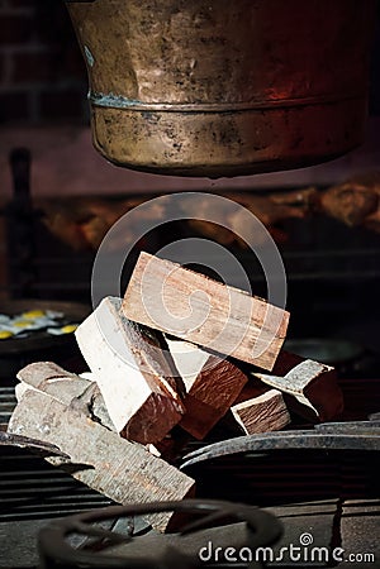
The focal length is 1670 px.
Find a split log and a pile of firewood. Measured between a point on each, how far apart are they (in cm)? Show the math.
Split log: at (100, 455), depth ≈ 250.7 cm
Pile of firewood: at (169, 382), depth ≈ 254.3 cm
Difference across the image ≈ 14.9 cm
Depth difference = 254.3 - 250.7 = 3.6 cm
Distance = √(difference across the image² + depth difference²) = √(14.9² + 3.6²) = 15.3 cm
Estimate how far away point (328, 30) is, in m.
2.385
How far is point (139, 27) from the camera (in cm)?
237.9
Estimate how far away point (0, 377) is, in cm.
303.6
